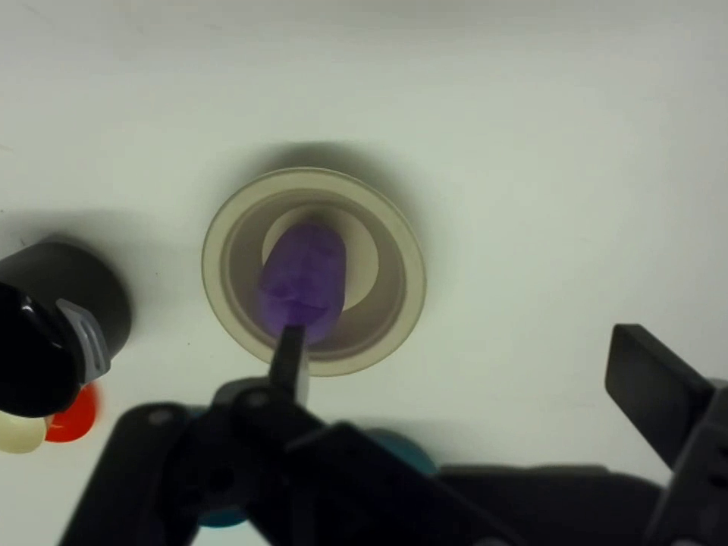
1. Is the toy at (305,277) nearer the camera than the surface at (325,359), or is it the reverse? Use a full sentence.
Of the toy at (305,277) and the surface at (325,359), the shallower in depth is the toy at (305,277).
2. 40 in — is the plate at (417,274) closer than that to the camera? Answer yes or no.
yes
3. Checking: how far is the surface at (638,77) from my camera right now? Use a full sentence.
The estimated depth of the surface at (638,77) from the camera is 33.6 cm.
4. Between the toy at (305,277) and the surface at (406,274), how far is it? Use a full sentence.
The distance separating the surface at (406,274) and the toy at (305,277) is roughly 7.5 cm.
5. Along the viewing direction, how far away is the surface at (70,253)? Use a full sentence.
Along the camera's viewing axis, the surface at (70,253) is 40.4 cm out.
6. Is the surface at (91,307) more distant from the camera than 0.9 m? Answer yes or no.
no
